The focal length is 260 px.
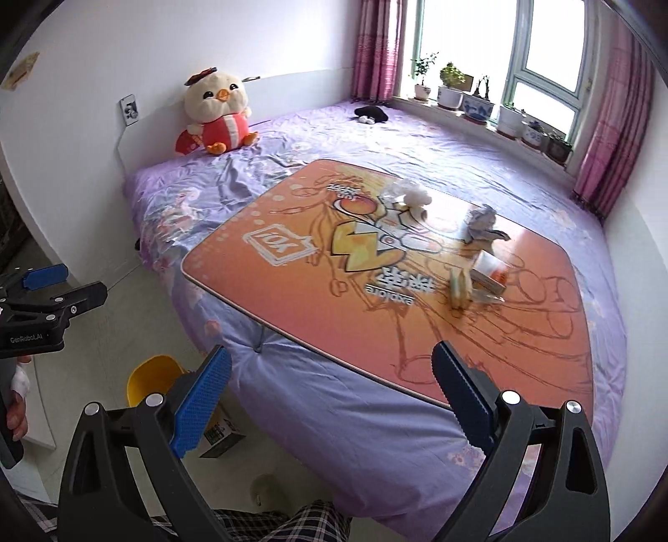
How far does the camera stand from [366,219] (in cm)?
36.6

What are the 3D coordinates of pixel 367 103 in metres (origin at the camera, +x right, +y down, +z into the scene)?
(0.265, -1.344, 1.672)

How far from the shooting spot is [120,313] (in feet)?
3.436

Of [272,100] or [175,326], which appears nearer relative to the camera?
[175,326]

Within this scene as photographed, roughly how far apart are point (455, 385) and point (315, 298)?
0.639 feet

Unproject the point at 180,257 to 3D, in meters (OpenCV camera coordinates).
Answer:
(-0.429, -0.050, 0.628)

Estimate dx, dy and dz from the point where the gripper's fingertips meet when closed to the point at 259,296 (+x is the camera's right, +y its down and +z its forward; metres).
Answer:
(-0.080, -0.013, 0.136)

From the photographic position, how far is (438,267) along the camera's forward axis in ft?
1.000

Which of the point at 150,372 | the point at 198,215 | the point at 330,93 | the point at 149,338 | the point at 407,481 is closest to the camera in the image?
the point at 407,481

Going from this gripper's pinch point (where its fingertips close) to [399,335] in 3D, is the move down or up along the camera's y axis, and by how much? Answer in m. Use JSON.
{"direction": "down", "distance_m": 0.023}

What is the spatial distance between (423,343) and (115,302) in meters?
1.609

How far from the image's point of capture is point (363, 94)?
65.48 inches

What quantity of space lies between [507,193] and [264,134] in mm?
1295

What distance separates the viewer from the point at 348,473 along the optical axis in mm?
331

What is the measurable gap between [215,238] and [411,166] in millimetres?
1024

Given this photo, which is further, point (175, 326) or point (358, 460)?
point (175, 326)

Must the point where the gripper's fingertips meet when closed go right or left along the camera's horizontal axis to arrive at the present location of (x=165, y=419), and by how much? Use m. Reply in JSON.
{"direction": "left", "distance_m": 0.056}

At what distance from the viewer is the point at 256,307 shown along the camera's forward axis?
256mm

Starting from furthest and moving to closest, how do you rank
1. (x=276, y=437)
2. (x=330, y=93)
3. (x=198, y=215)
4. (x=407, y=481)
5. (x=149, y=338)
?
(x=330, y=93) → (x=149, y=338) → (x=198, y=215) → (x=276, y=437) → (x=407, y=481)

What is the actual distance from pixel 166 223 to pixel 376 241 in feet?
2.400

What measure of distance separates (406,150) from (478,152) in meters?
0.548

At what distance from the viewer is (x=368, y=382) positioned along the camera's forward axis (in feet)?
1.450

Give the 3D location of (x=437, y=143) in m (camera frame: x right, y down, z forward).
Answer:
(0.632, -0.798, 1.322)

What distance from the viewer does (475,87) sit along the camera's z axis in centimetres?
127.0

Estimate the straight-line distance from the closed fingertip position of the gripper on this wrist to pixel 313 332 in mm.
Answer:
114

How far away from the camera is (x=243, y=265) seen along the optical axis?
294mm

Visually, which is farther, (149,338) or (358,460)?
(149,338)
